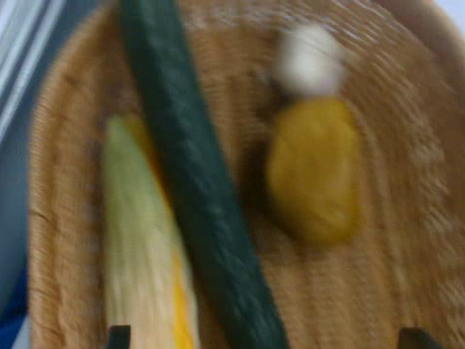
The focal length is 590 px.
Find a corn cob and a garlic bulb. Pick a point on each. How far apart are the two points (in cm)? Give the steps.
Corn cob: at (142, 285), depth ≈ 34.9 cm
Garlic bulb: at (307, 57), depth ≈ 37.5 cm
Offset in the image plane ≈ 17.4 cm
Depth offset = 37.5 - 34.9 = 2.6 cm
Straight-line distance = √(offset in the image plane² + depth offset²) = √(17.4² + 2.6²) = 17.6 cm
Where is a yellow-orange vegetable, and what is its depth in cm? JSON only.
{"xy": [312, 182], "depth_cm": 35.5}
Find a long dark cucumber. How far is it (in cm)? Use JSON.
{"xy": [212, 216], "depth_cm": 34.0}
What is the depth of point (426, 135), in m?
0.37
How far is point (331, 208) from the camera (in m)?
0.35
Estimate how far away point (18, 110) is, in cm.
60.8
